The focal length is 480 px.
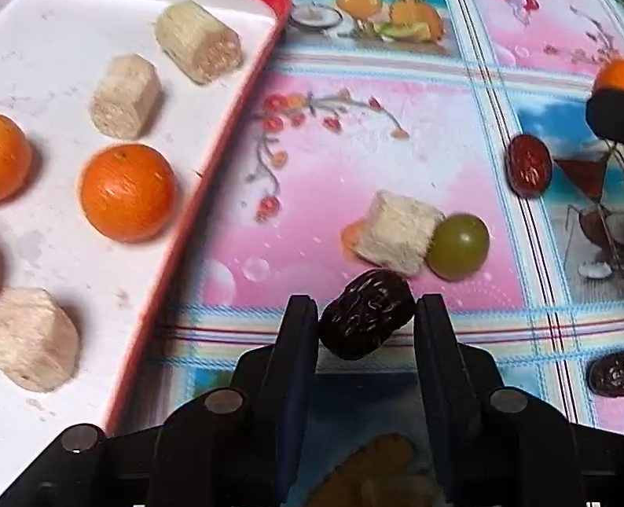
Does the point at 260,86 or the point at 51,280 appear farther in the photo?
the point at 260,86

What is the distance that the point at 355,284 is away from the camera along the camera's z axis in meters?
0.125

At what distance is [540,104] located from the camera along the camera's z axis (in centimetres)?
23.7

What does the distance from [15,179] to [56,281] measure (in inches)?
1.82

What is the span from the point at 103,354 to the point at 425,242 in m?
0.119

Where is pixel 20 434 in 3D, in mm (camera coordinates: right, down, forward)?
(-101, 65, 137)

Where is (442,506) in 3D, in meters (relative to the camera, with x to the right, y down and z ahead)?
(0.040, 0.085, 0.141)

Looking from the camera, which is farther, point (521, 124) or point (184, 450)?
point (521, 124)

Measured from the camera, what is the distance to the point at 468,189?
0.673 ft

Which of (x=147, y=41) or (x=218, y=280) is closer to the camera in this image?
(x=218, y=280)

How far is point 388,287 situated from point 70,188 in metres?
0.140

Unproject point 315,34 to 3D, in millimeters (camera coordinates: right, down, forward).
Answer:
(0, -122, 252)

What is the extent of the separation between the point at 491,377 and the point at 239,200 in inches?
5.21

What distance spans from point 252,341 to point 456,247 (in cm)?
7.9

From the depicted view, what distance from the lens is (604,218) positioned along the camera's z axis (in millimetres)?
201

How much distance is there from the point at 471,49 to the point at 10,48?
10.83 inches

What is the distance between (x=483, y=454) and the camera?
0.242 feet

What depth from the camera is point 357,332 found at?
0.119 m

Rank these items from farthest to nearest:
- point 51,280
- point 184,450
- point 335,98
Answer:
point 335,98 > point 51,280 > point 184,450

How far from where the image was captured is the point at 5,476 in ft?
0.425

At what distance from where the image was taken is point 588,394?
0.526 feet

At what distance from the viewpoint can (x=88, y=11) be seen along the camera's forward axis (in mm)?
244

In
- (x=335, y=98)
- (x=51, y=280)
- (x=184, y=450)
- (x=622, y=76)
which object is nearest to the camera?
(x=184, y=450)
